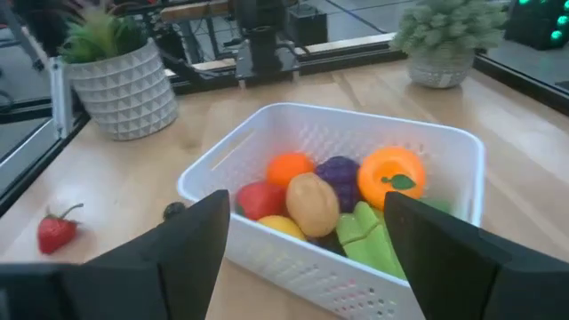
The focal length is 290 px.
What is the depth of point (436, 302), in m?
0.078
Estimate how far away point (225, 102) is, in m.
0.532
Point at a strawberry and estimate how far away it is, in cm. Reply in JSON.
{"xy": [56, 228], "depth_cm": 28.3}
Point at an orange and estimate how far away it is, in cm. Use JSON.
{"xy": [392, 170], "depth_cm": 23.1}
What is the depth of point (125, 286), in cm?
4.3
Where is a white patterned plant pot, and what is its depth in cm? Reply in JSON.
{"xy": [121, 84], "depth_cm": 40.8}
